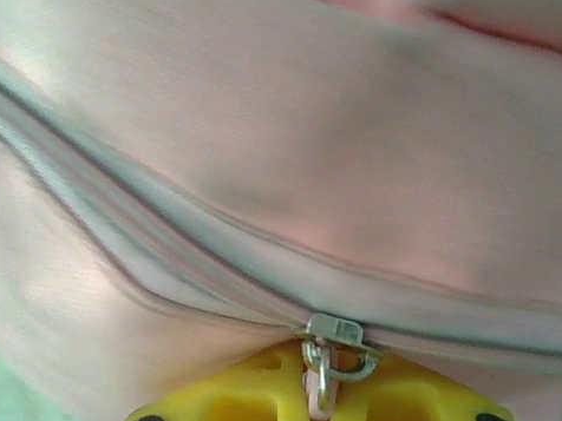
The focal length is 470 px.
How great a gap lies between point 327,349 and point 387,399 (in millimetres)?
16

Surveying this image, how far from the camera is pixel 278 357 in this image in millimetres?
83

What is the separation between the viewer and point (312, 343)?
0.085m

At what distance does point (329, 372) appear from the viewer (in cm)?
7.6

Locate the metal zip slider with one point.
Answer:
(338, 329)

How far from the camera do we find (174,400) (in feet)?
0.231

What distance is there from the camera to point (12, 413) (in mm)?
269

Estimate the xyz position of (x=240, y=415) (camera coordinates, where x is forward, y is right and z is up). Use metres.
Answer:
(0.074, -0.006, -0.032)

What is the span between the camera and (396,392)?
0.072 meters

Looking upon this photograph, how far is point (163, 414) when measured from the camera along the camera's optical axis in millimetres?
67

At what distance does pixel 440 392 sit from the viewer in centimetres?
7.0

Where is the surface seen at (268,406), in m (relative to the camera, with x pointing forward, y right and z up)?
(0.072, -0.002, -0.030)
